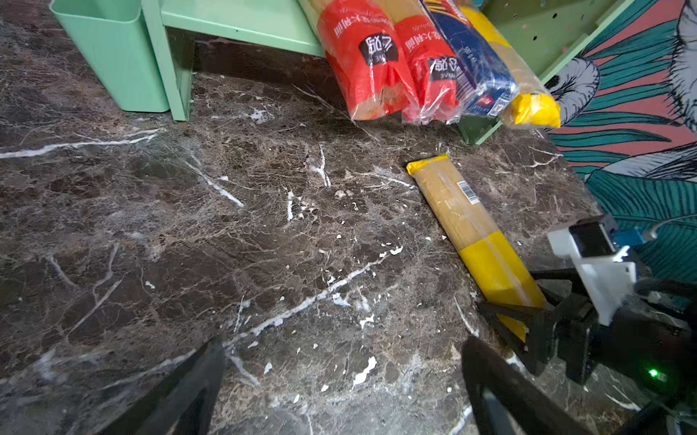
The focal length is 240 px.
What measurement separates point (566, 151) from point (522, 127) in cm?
51.6

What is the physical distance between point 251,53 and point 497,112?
15.11 inches

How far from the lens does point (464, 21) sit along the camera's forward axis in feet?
0.96

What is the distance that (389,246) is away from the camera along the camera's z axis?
12.58 inches

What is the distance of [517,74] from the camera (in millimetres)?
309

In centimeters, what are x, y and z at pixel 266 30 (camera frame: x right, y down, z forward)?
(-7.3, -16.2, 23.7)

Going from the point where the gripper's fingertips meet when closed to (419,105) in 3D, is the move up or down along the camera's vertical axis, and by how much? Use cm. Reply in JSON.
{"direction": "up", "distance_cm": 14.4}

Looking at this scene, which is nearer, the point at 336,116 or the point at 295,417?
the point at 295,417

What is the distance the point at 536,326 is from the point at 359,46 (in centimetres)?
29.5

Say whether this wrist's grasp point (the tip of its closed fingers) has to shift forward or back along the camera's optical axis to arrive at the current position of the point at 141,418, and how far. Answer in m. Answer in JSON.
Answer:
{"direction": "back", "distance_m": 0.035}

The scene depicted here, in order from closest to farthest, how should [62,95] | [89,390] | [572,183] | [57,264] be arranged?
[89,390], [57,264], [62,95], [572,183]

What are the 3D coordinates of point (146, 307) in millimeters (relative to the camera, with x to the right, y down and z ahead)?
(-170, 79, 213)

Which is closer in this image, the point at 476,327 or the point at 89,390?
the point at 89,390

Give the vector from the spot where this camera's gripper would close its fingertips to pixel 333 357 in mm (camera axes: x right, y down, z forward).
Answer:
(-7, 84, 145)

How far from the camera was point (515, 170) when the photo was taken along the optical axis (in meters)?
0.50

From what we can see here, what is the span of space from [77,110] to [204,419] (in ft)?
1.17

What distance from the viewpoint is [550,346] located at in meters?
0.24

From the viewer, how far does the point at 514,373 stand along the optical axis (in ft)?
0.24

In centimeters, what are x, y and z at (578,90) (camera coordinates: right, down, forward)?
(61.0, -28.8, 62.9)

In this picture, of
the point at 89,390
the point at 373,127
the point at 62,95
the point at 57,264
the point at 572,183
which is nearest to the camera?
the point at 89,390

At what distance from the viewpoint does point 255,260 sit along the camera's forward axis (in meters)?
0.26

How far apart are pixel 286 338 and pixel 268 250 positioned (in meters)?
0.09

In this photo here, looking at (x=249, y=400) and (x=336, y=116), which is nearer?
(x=249, y=400)

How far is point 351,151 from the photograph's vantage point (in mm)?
379

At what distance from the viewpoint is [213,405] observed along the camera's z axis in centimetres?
8.6

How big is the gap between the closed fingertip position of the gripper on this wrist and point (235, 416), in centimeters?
17.1

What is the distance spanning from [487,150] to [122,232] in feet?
1.95
